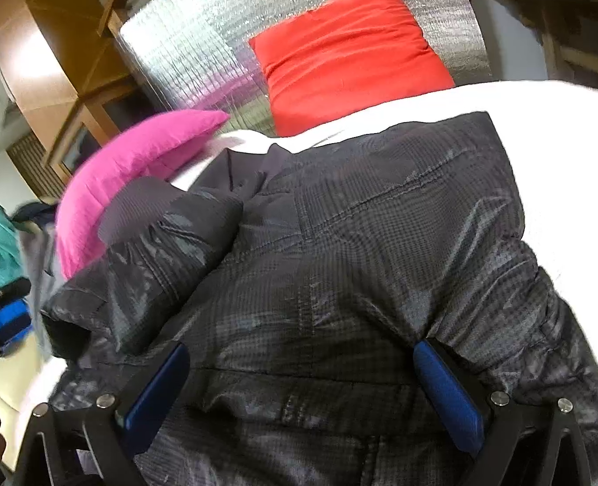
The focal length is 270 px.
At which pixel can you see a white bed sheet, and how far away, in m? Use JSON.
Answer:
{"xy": [470, 98], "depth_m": 0.282}

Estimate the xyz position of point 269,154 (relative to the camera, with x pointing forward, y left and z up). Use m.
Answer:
(0.389, 0.043, 0.131)

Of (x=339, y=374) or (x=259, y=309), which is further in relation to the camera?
(x=259, y=309)

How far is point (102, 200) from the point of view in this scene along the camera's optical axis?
366 mm

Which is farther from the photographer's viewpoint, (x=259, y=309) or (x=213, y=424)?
(x=259, y=309)

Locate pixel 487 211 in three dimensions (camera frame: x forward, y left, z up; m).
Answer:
(0.112, -0.093, 0.017)

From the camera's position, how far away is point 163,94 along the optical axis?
76.1 cm

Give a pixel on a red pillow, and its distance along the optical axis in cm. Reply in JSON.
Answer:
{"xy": [347, 53], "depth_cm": 47.8}

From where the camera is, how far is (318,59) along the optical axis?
0.509 metres

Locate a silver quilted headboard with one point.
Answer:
(215, 27)

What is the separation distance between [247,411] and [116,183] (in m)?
0.415

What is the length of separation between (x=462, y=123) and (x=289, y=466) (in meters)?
0.225

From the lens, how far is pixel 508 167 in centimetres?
11.9

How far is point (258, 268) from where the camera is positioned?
0.176 metres

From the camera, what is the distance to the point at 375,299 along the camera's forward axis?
4.90 inches

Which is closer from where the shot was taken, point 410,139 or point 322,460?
point 322,460

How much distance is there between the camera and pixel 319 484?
0.074 meters

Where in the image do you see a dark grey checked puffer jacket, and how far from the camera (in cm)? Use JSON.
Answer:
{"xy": [359, 261], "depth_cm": 14.3}

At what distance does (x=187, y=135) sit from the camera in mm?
384

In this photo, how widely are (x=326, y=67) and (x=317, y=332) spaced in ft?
1.862

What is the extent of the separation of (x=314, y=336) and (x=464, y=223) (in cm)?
9.3
